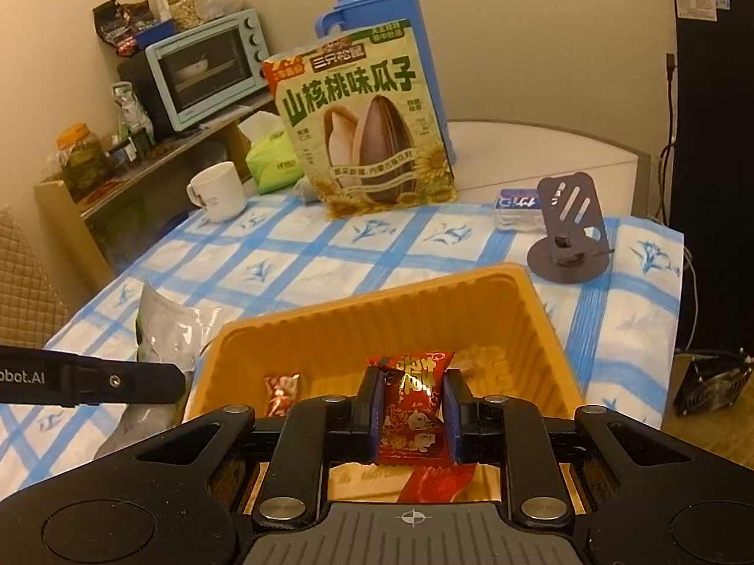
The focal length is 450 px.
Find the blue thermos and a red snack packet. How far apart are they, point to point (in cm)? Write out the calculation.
Blue thermos: at (380, 6), depth ≈ 54.4 cm
Red snack packet: at (416, 385), depth ≈ 13.5 cm
Difference across the image ≈ 41.1 cm
Depth difference = 54.4 - 13.5 = 40.9 cm
Distance = √(difference across the image² + depth difference²) = √(41.1² + 40.9²) = 58.0 cm
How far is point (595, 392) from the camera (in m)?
0.32
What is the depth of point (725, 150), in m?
0.65
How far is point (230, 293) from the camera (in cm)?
54.6
